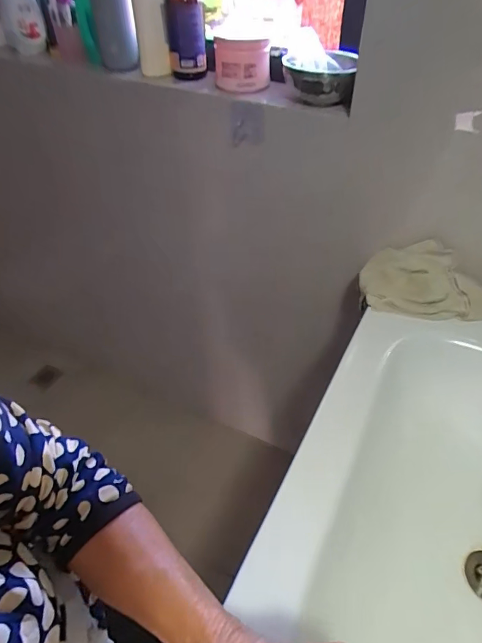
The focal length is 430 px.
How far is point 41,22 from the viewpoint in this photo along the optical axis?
92.7cm

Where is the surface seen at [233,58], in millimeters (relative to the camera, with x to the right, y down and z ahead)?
(-13, -456, 734)

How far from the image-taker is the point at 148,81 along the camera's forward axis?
0.872 metres

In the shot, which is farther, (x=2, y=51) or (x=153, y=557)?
(x=2, y=51)

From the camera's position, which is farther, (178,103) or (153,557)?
(178,103)

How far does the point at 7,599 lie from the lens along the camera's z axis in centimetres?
25.8

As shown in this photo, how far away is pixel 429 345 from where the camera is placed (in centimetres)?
65.0

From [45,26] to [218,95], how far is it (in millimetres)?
451

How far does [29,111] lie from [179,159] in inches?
18.18

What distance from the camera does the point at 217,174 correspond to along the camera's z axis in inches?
39.51

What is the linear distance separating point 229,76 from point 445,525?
799 millimetres

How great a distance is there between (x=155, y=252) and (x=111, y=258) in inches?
7.89

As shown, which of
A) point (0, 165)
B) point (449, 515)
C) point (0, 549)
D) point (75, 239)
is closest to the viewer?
point (0, 549)

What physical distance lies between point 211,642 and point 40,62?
118.5cm

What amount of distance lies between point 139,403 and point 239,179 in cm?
91.9

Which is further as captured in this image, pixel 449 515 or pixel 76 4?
pixel 76 4

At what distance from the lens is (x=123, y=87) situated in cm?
93.0

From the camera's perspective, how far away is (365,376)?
67.2cm

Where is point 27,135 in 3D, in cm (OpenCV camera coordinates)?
(-61.3, -53.5, 124.7)

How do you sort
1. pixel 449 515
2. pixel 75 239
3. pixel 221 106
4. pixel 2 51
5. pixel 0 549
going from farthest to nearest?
pixel 75 239, pixel 2 51, pixel 221 106, pixel 449 515, pixel 0 549

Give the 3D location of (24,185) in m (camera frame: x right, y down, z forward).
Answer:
(-0.714, -0.448, 1.432)

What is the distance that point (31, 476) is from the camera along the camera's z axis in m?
0.297

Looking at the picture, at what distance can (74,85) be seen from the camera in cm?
101.1
